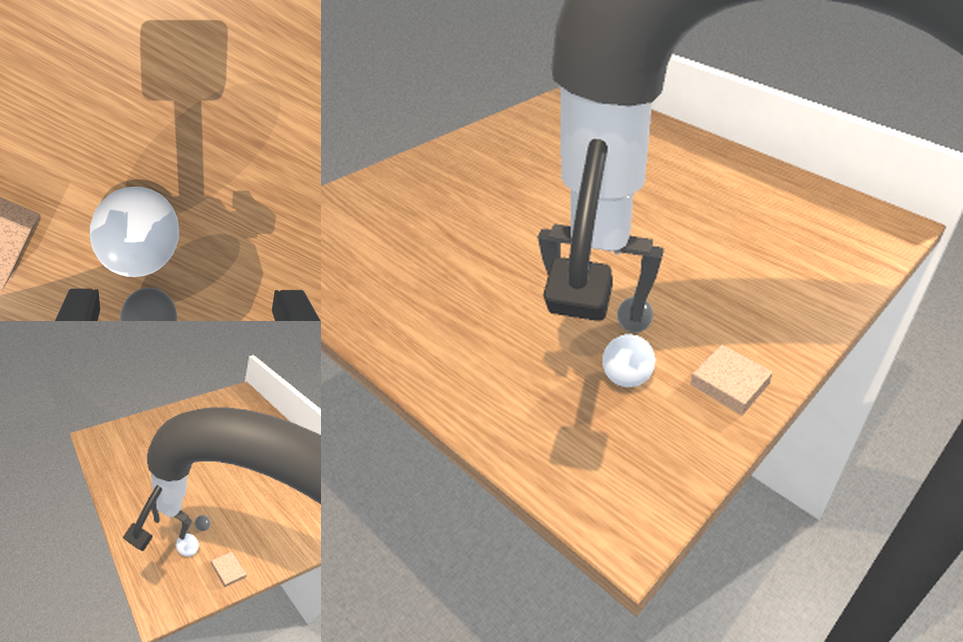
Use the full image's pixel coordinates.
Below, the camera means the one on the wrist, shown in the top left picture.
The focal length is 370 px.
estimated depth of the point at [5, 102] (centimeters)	23.3
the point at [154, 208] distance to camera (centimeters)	21.7
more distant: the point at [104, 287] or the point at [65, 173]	point at [104, 287]
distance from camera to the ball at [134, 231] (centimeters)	20.8
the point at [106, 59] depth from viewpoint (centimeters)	22.2
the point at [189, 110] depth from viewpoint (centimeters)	23.5
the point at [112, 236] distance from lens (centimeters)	21.0
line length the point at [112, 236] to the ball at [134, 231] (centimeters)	1.4
